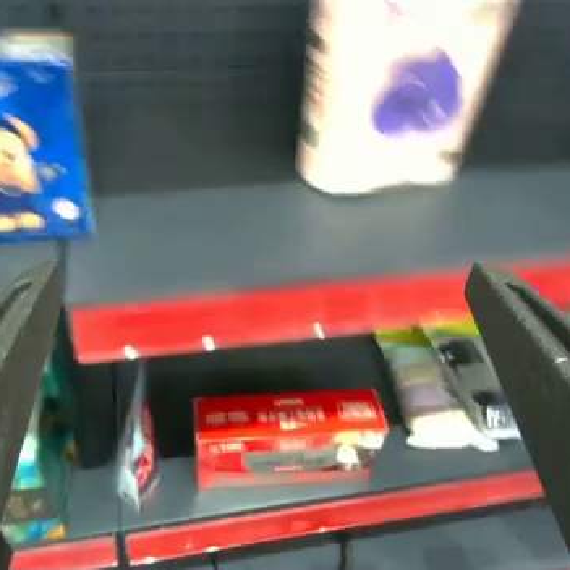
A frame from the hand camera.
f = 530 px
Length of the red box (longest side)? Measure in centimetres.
24.0 centimeters

